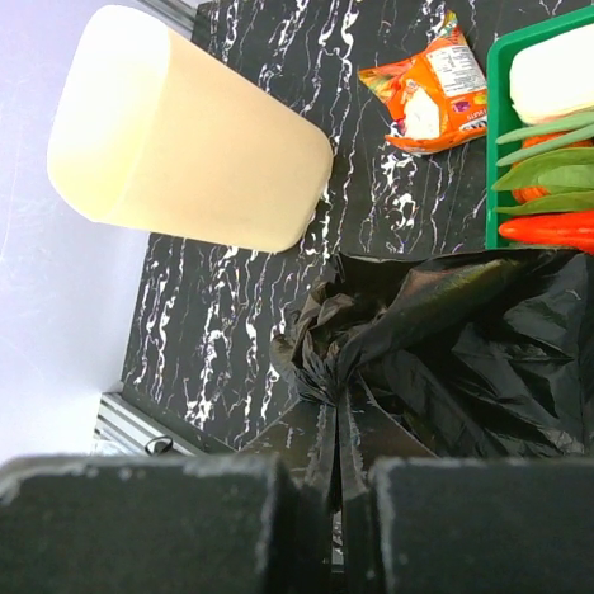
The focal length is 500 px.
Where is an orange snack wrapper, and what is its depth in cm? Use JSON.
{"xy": [432, 92], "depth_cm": 52.5}
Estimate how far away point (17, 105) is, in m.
0.75
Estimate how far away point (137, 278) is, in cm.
95.3
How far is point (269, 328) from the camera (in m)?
0.71
